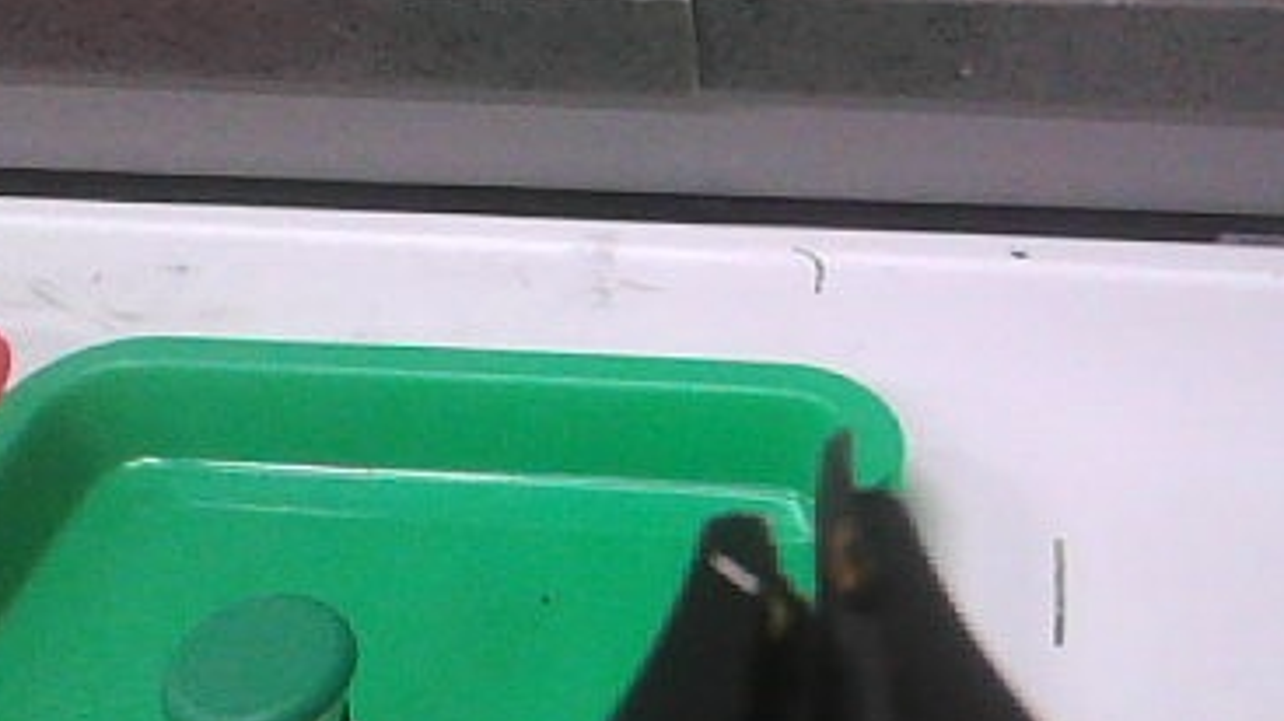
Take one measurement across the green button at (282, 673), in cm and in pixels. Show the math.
Real size ≈ 3.5 cm
Opposite edges: (169, 673), (351, 673)
Size in the image = 351 − 169 = 182 px
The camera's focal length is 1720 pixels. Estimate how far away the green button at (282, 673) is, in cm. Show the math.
Distance from the camera = focal length × real size / size in the image = 1720 × 3.5 / 182 = 33.1 cm
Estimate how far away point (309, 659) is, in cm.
34.5
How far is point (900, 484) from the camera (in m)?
0.462
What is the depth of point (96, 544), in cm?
48.5
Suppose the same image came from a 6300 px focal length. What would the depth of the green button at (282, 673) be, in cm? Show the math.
Distance from the camera = focal length × real size / size in the image = 6300 × 3.5 / 182 = 121.2 cm
